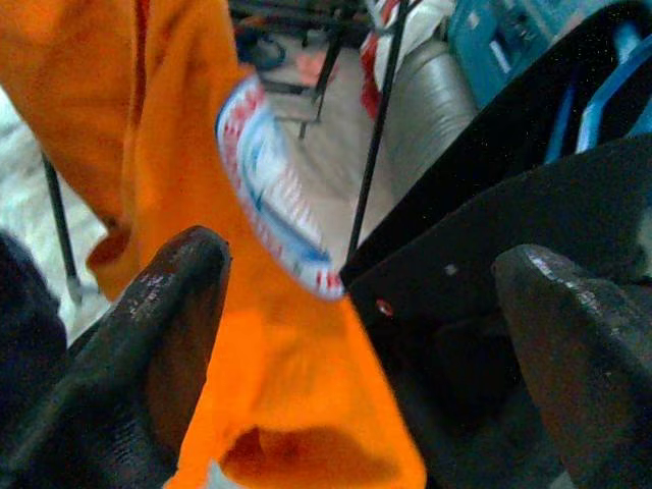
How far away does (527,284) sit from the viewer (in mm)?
86

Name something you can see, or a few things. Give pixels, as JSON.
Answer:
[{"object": "orange shirt", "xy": [154, 131]}]

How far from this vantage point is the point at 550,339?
0.078 meters

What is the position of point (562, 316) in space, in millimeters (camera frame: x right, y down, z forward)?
(43, 13, 74)

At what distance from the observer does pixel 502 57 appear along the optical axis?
680mm

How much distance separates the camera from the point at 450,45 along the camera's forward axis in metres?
0.872

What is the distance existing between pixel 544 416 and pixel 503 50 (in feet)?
2.414

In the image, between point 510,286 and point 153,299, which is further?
point 510,286

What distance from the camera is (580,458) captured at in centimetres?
7.1

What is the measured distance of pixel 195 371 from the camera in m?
0.079

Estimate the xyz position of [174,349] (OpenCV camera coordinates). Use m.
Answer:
(-0.025, 0.018, 0.068)

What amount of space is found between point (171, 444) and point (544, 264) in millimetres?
78

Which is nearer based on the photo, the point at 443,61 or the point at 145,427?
the point at 145,427

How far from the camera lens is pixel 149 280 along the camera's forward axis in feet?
0.236

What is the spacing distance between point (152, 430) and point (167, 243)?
41 millimetres

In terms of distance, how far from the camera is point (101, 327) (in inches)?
2.52

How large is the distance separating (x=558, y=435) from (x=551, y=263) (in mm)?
33

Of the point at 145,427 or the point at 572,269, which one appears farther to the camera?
the point at 572,269
